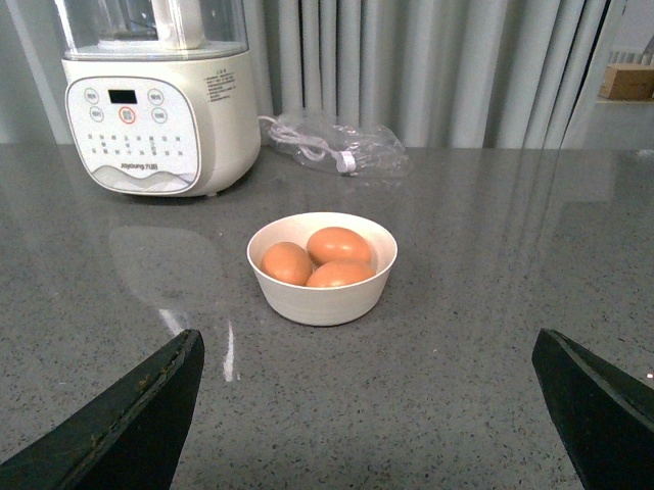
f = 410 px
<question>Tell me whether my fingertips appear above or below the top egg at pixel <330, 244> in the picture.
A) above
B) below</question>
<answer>B</answer>
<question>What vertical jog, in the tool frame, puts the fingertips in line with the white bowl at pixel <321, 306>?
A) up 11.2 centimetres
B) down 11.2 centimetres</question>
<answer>B</answer>
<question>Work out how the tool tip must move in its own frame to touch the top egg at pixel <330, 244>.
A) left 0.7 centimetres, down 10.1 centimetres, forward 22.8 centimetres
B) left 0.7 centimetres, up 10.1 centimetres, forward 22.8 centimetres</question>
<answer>A</answer>
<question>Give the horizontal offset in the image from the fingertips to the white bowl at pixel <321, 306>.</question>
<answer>Left 1.3 centimetres.</answer>
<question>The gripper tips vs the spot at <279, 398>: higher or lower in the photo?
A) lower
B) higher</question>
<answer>B</answer>
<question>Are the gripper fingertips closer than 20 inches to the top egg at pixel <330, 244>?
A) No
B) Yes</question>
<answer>B</answer>
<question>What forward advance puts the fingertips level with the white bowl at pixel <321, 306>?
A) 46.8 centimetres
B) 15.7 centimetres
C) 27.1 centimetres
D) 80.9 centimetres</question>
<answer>B</answer>
